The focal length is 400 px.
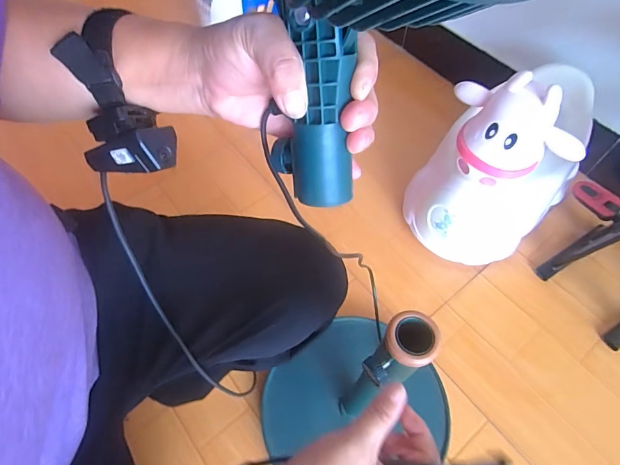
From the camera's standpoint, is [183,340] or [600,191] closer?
[183,340]

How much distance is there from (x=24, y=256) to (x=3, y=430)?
0.08 meters

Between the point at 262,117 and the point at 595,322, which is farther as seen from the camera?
the point at 595,322

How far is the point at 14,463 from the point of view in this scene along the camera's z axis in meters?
0.19

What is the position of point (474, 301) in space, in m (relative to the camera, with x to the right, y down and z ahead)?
(0.314, 0.131, 0.759)

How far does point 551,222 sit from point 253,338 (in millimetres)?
720

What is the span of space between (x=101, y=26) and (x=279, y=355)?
377mm

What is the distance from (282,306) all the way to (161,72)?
264 millimetres

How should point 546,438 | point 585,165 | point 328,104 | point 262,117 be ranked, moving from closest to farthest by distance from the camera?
point 328,104, point 262,117, point 546,438, point 585,165

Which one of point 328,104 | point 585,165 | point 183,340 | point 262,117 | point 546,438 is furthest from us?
point 585,165

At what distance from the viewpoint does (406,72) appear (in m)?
1.02

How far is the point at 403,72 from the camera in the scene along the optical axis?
3.344 feet

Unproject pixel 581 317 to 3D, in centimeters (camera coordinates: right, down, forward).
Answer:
(50.7, 15.9, 74.2)

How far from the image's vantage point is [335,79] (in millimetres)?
220

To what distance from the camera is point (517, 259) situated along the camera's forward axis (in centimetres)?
79.8

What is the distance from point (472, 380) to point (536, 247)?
12.30 inches

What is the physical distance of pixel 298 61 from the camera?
213 mm

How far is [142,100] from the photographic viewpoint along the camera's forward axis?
0.28 metres

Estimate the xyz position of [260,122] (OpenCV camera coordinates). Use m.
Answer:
(-0.033, -0.073, 0.264)

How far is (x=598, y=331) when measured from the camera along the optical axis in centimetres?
72.8

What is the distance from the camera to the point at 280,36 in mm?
210

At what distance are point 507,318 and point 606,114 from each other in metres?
0.47
